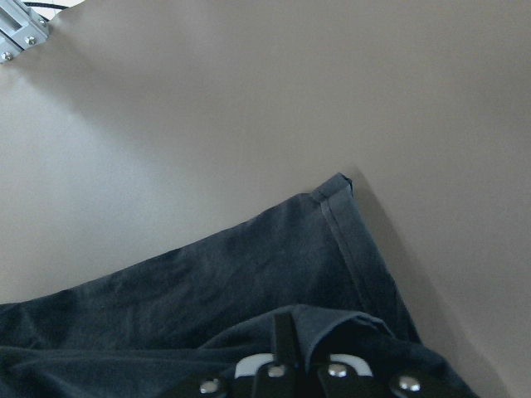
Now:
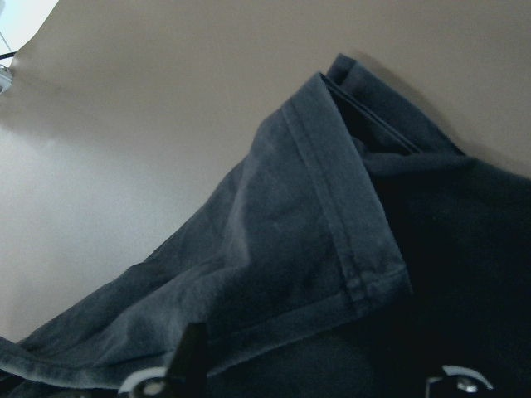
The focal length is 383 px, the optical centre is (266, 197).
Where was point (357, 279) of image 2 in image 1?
out of view
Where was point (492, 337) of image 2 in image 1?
out of view
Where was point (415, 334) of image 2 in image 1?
out of view
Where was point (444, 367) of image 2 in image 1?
on the gripper
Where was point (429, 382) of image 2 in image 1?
on the gripper
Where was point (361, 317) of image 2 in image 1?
out of view
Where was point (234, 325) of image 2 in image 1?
out of view
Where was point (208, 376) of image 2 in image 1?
out of view
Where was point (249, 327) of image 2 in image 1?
out of view
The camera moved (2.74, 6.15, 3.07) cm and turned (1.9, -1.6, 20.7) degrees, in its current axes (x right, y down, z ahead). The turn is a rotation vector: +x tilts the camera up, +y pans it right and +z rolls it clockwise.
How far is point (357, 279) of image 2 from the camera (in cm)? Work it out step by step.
Same point in image 1: out of view, so can't triangulate
Depth ≈ 15.4 cm
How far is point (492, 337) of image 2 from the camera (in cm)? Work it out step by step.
Same point in image 1: out of view, so can't triangulate
Depth ≈ 13.9 cm
